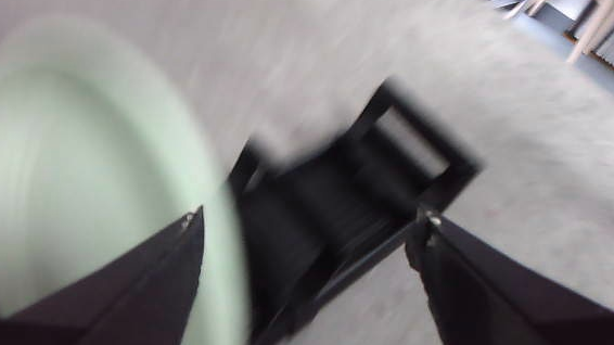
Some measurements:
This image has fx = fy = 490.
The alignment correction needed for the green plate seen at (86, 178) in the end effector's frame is 4.3 in to the left and 1.5 in down.
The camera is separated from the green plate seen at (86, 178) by 9.5 in.
